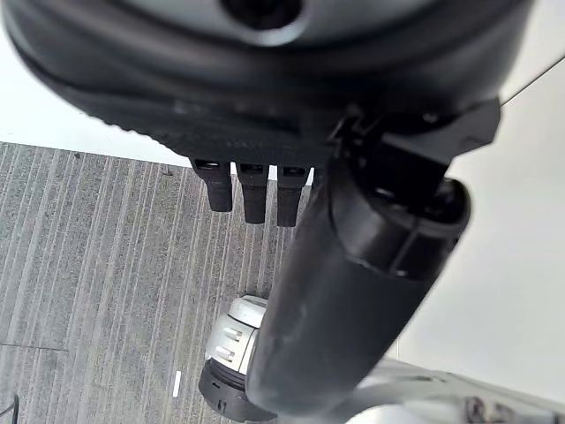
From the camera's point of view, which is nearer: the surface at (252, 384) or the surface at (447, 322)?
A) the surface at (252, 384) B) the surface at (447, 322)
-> A
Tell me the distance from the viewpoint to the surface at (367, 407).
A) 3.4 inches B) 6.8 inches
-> A
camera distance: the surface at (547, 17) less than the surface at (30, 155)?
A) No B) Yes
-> B
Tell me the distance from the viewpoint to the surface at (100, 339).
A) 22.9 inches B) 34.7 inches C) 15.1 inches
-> A
